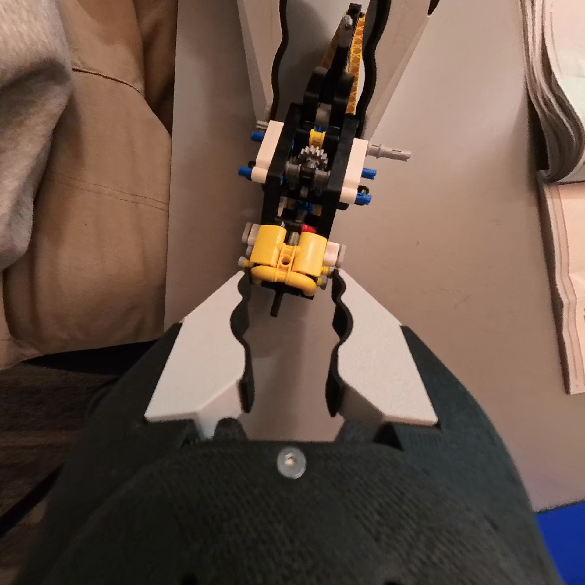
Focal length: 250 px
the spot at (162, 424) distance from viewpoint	0.06m
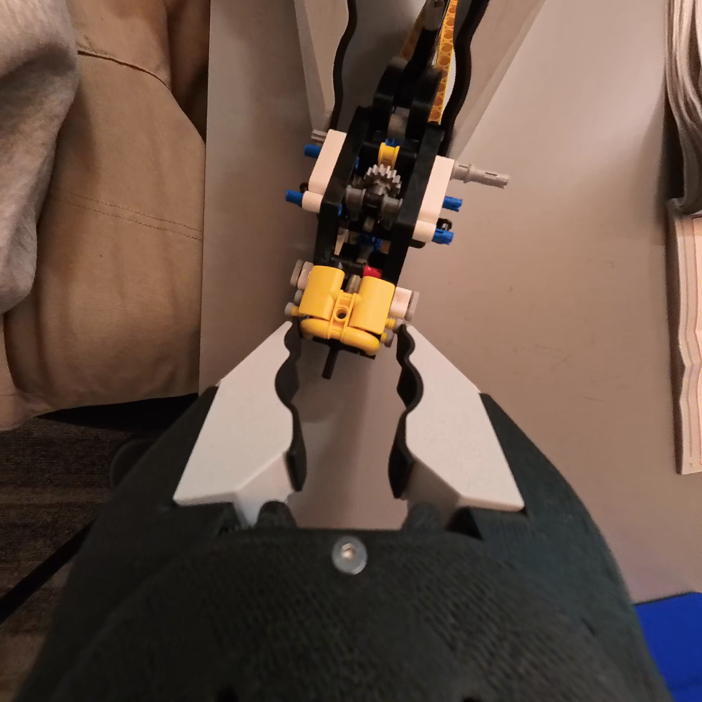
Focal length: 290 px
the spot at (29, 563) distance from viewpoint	0.82m
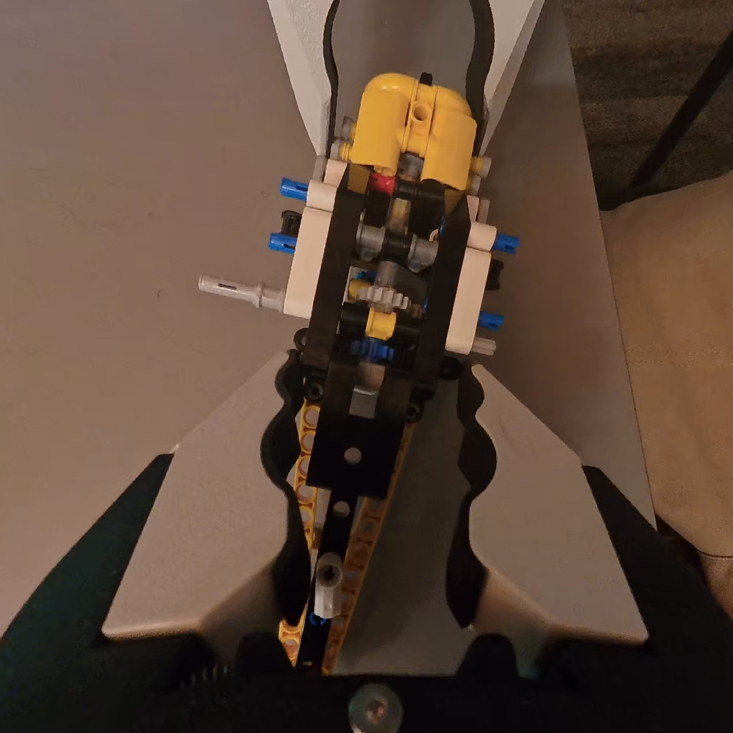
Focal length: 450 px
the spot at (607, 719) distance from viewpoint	0.04m
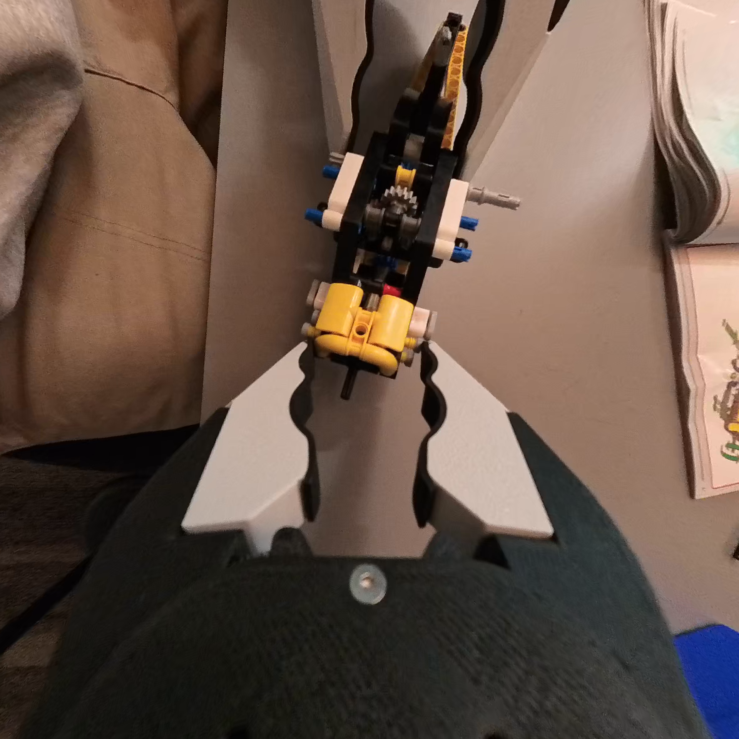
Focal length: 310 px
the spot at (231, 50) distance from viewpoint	0.18m
